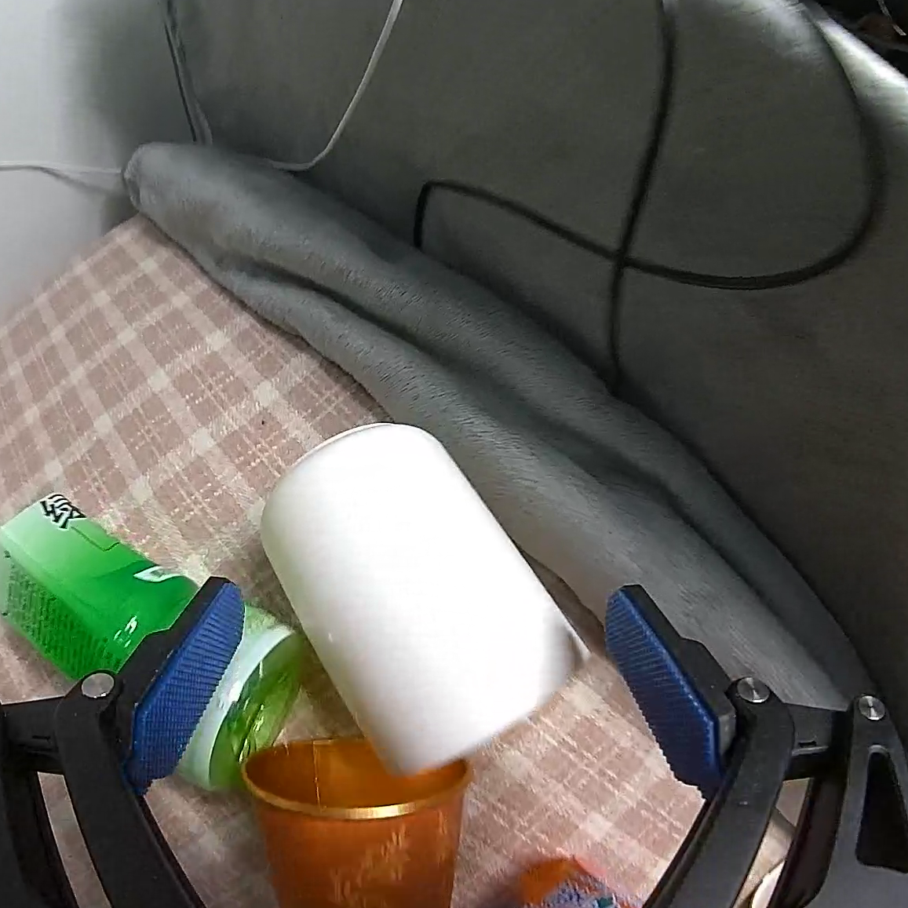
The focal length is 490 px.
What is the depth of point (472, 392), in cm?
18.2
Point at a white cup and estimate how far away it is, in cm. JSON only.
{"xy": [426, 618], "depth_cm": 11.5}
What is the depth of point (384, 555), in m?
0.123
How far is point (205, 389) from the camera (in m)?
0.221
